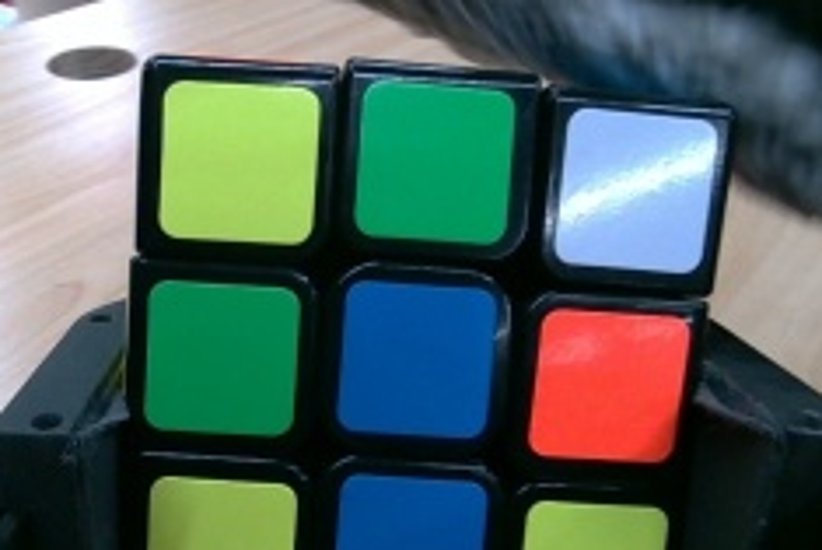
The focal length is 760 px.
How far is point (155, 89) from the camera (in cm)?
7.4
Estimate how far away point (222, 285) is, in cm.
7.7
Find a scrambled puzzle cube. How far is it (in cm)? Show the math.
Location: (428, 232)
Edge pixels: (131, 335), (693, 368)
Size in the image = √((693 − 131)² + (368 − 335)²) = 563 px
True size ≈ 5.8 cm
Distance = focal length × true size ÷ size in the image = 760 × 5.8 ÷ 563 = 7.8 cm
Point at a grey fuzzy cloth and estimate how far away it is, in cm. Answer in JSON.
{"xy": [666, 8], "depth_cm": 9.2}
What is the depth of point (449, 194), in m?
0.074
